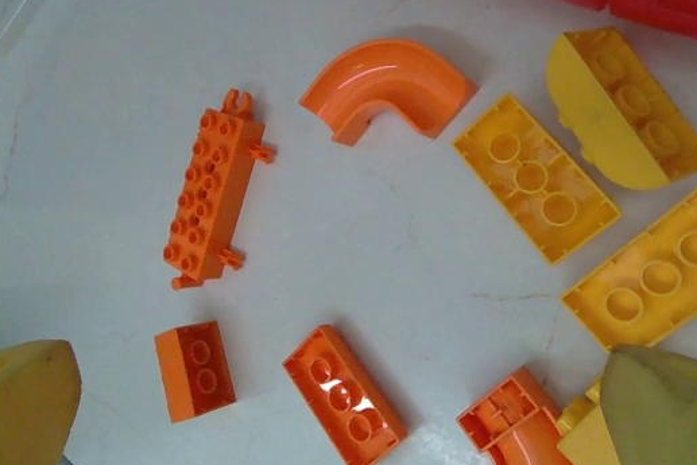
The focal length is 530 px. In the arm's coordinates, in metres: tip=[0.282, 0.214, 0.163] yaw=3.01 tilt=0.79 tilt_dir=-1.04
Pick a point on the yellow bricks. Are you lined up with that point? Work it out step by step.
Yellow bricks: pixel (537, 178)
Where the gripper would land if lowered vertically: (529, 301)
Error right in the image ≈ 0.010 m
Error up in the image ≈ 0.049 m
Image right, in the arm's axes = (cos(yaw), sin(yaw)) = (cos(3.01), sin(3.01)) = (-0.991, 0.131)
Image up, in the arm's axes = (-sin(yaw), cos(yaw)) = (-0.131, -0.991)
Move = error right × image right + error up × image up = 0.010 × (-0.991, 0.131) + 0.049 × (-0.131, -0.991) = (-0.016, -0.047) m
New position = tip + move = (0.282, 0.214) + (-0.016, -0.047) = (0.266, 0.167) m
Length of the move = √((-0.016)² + (-0.047)²) = 0.050 m
Lined up (within 0.02 m)? 0.050 ≥ 0.02, so no
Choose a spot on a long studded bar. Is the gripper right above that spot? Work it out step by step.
Long studded bar: pixel (210, 194)
Where the gripper would land if lowered vertically: (529, 301)
Error right in the image ≈ -0.168 m
Error up in the image ≈ 0.051 m
Image right, in the arm's axes = (cos(yaw), sin(yaw)) = (cos(3.01), sin(3.01)) = (-0.991, 0.131)
Image up, in the arm's axes = (-sin(yaw), cos(yaw)) = (-0.131, -0.991)
Move = error right × image right + error up × image up = -0.168 × (-0.991, 0.131) + 0.051 × (-0.131, -0.991) = (0.160, -0.073) m
New position = tip + move = (0.282, 0.214) + (0.160, -0.073) = (0.442, 0.141) m
Length of the move = √(0.160² + (-0.073)²) = 0.176 m
Lined up (within 0.02 m)? 0.176 ≥ 0.02, so no
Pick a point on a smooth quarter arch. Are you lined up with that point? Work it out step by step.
Smooth quarter arch: pixel (388, 89)
Where the gripper would land if lowered vertically: (529, 301)
Error right in the image ≈ -0.057 m
Error up in the image ≈ 0.096 m
Image right, in the arm's axes = (cos(yaw), sin(yaw)) = (cos(3.01), sin(3.01)) = (-0.991, 0.131)
Image up, in the arm's axes = (-sin(yaw), cos(yaw)) = (-0.131, -0.991)
Move = error right × image right + error up × image up = -0.057 × (-0.991, 0.131) + 0.096 × (-0.131, -0.991) = (0.044, -0.103) m
New position = tip + move = (0.282, 0.214) + (0.044, -0.103) = (0.326, 0.111) m
Length of the move = √(0.044² + (-0.103)²) = 0.112 m
Lined up (within 0.02 m)? 0.112 ≥ 0.02, so no
